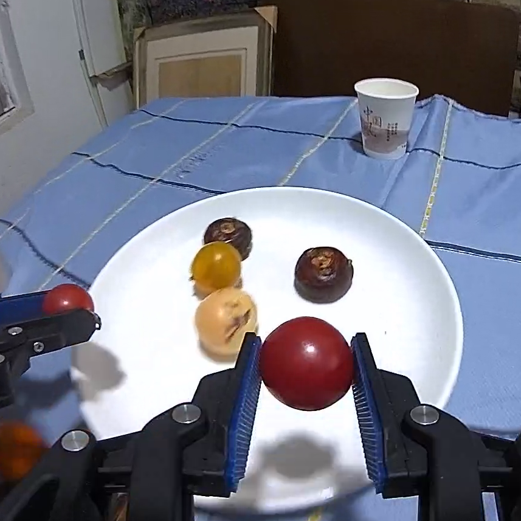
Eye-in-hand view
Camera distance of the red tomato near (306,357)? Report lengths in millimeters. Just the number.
106
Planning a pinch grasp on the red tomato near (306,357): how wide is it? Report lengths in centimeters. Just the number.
2.8
